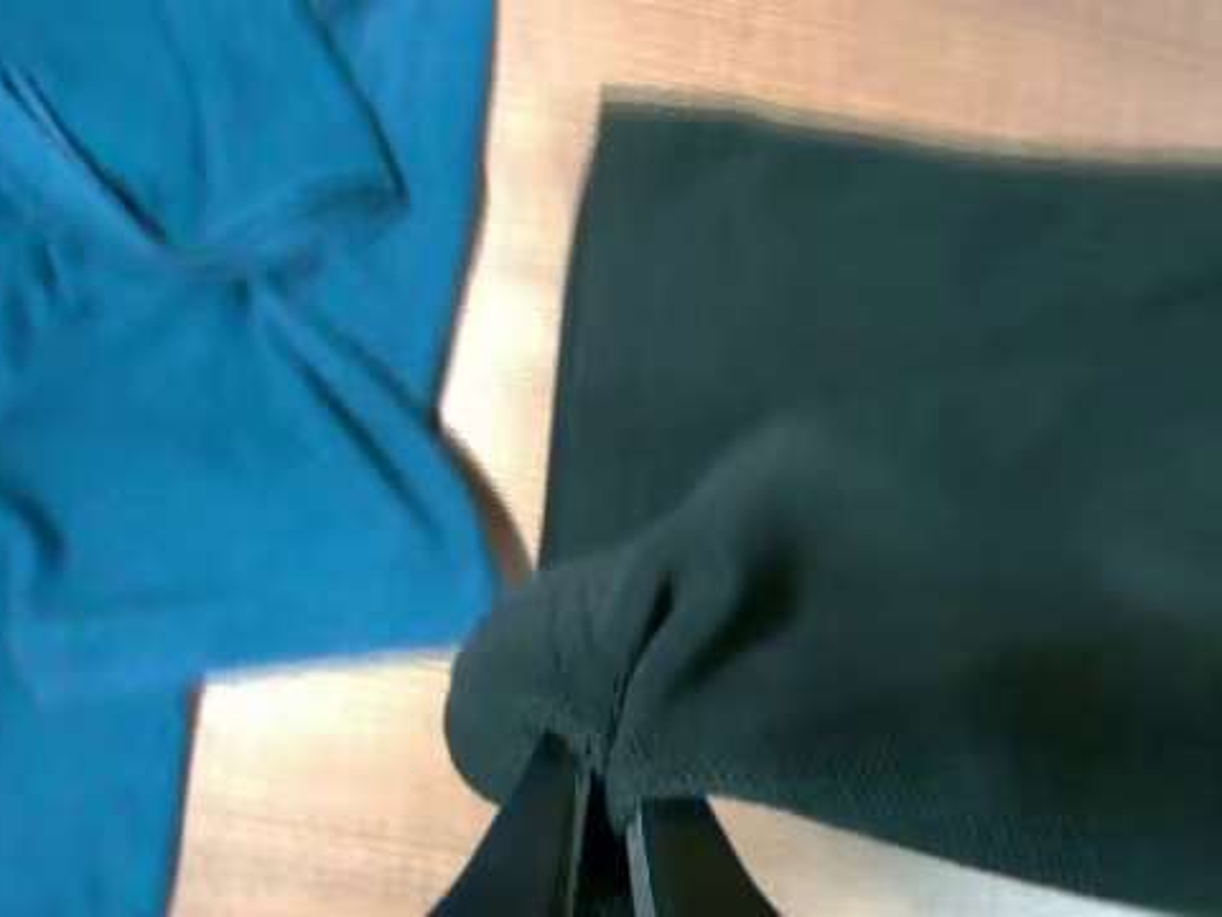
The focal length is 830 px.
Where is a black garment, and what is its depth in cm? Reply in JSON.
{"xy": [978, 597], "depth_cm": 28.9}
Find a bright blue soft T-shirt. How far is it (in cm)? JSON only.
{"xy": [136, 189], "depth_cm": 26.8}
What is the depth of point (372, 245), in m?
0.29
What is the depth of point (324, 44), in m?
0.28
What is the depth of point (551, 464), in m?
0.30
